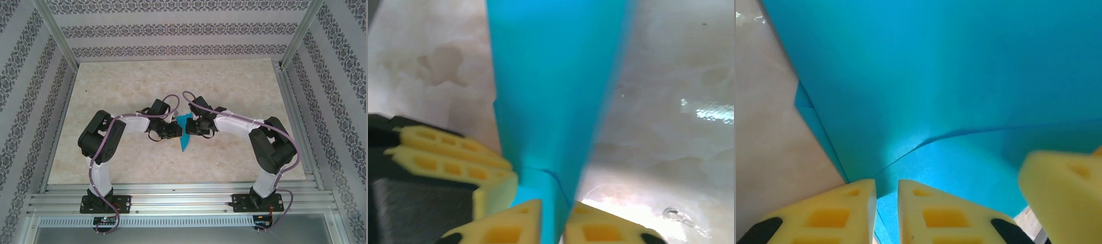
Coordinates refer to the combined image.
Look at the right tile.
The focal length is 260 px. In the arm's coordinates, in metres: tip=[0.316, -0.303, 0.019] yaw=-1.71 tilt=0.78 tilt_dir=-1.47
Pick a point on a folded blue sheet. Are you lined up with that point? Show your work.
Folded blue sheet: at (943, 53)
Where the gripper would land if lowered vertically: (883, 189)
Error right in the image ≈ 0.023 m
Error up in the image ≈ 0.047 m
Image right, in the arm's axes = (cos(yaw), sin(yaw)) = (cos(-1.71), sin(-1.71)) = (-0.139, -0.990)
Image up, in the arm's axes = (-sin(yaw), cos(yaw)) = (0.990, -0.139)
Move = error right * image right + error up * image up = 0.023 * (-0.139, -0.990) + 0.047 * (0.990, -0.139) = (0.043, -0.029) m
New position = tip + move = (0.316, -0.303) + (0.043, -0.029) = (0.359, -0.332) m
Length of the move = sqrt(0.043^2 + (-0.029)^2) = 0.052 m
Lined up (within 0.02 m)? 0.052 >= 0.02, so no
